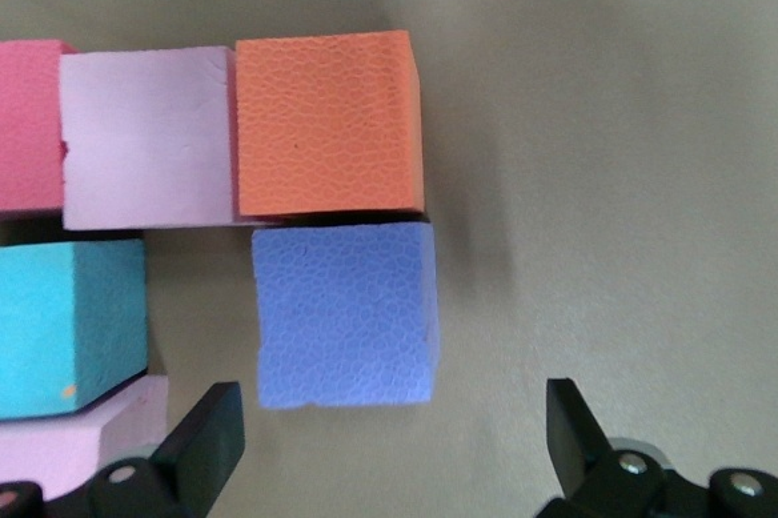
claw tip to the pink block @ (31, 145) distance: 147 mm.
